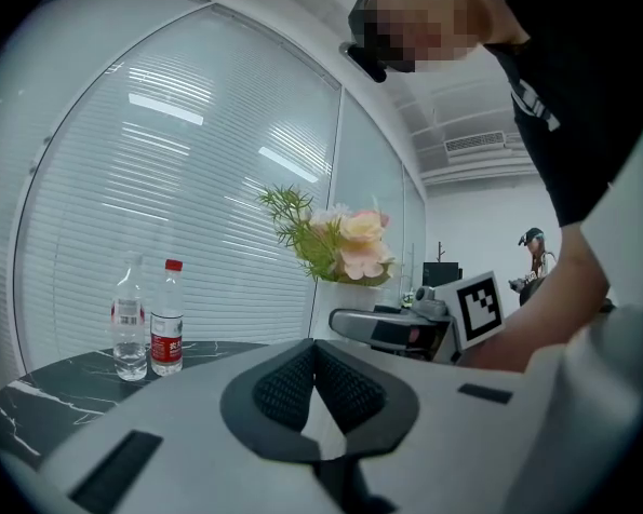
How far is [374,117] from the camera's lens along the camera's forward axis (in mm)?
1188

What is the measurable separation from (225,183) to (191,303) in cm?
41.0

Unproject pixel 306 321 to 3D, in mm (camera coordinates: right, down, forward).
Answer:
(-68, 295, 711)

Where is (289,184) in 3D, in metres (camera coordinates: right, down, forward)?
(-0.134, -0.308, 0.645)

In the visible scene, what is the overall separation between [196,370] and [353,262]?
130mm

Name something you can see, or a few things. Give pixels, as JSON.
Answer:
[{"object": "flowers", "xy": [339, 244]}]

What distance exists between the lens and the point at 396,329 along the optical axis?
5.13 inches

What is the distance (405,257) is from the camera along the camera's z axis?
5.033ft

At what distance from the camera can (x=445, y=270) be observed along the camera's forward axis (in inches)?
52.65

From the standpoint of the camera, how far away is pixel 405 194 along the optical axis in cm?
160.4

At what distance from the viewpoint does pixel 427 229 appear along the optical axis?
7.865ft

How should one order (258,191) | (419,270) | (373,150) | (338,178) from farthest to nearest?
(419,270) → (373,150) → (338,178) → (258,191)

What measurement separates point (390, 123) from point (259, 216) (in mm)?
1948

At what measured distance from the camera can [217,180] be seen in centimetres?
45.5

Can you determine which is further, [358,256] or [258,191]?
[258,191]

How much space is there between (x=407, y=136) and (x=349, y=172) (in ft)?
6.419

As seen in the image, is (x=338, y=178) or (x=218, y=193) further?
(x=338, y=178)

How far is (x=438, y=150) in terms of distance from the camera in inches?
81.20
